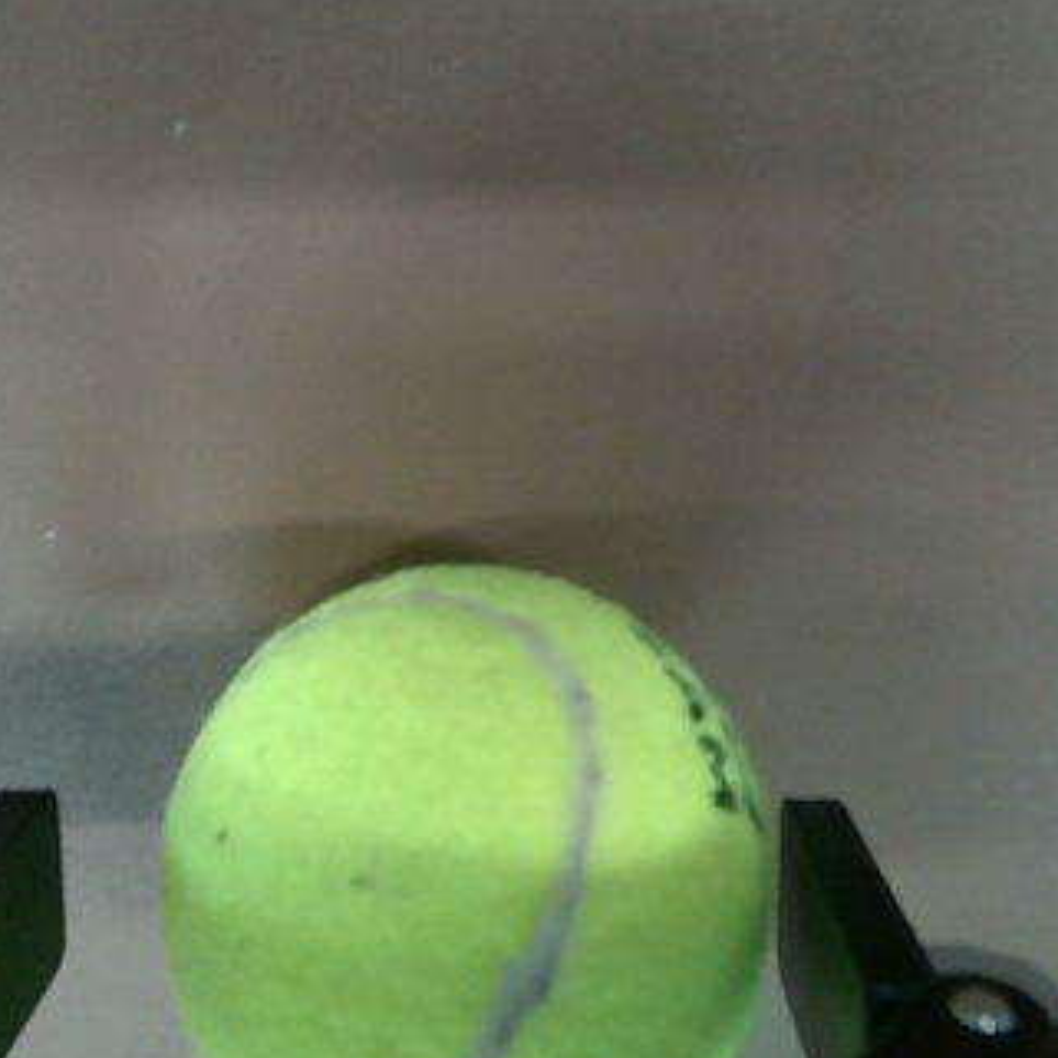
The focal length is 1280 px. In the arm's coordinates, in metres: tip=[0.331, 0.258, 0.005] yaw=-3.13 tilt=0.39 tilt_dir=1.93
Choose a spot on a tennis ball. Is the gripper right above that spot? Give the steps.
Tennis ball: at (466, 865)
Where the gripper would land: (423, 765)
Error right in the picture ≈ 0.001 m
Error up in the picture ≈ 0.030 m (as if seen from straight overhead; perspective puts the point's pixel below the landing spot)
Picture right, in the arm's axes = (cos(yaw), sin(yaw)) = (cos(-3.13), sin(-3.13)) = (-1.000, -0.012)
Picture up, in the arm's axes = (-sin(yaw), cos(yaw)) = (0.012, -1.000)
Move = error right · picture right + error up · picture up = 0.001 · (-1.000, -0.012) + 0.030 · (0.012, -1.000) = (-0.001, -0.030) m
Goal = tip + move = (0.331, 0.258) + (-0.001, -0.030) = (0.330, 0.228) m
Length of the move = √((-0.001)² + (-0.030)²) = 0.030 m
Lined up (within 0.02 m)? 0.030 ≥ 0.02, so no
